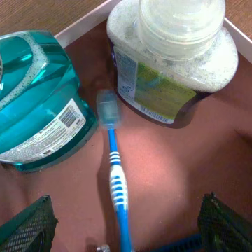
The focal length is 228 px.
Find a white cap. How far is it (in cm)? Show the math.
Pixel: (181, 26)
Endpoints: (138, 30), (219, 30)
Span in pixels = 219 − 138 = 81 px
Real span ≈ 3.9 cm
Depth = focal length × real span ÷ span in pixels = 228 × 3.9 ÷ 81 = 11.0 cm
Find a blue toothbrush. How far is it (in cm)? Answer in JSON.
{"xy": [115, 168], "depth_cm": 20.1}
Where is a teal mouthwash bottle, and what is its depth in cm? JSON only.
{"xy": [24, 105], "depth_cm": 9.3}
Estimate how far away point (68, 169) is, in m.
0.211
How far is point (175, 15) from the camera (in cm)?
10.1
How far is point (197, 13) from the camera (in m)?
0.100
